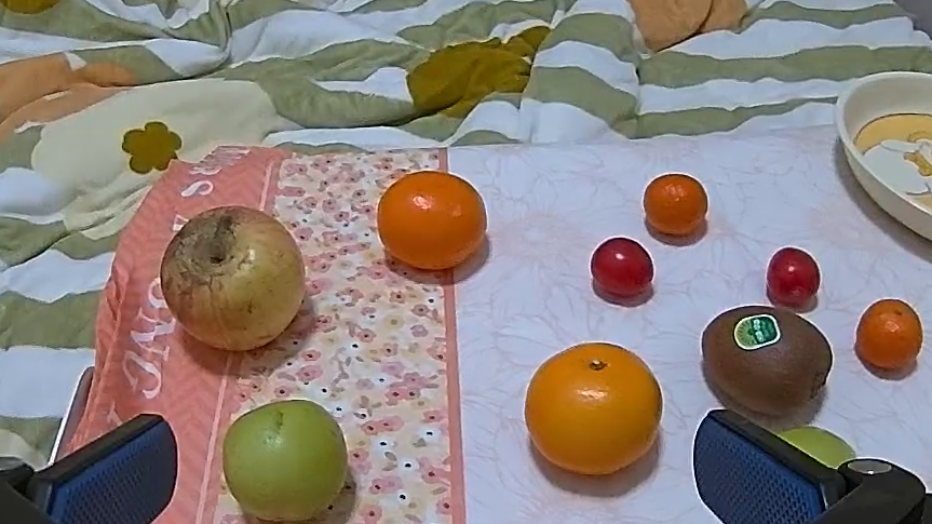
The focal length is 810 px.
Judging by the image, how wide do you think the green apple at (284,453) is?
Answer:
5.1 centimetres.
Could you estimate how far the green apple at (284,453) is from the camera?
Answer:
30.9 centimetres.
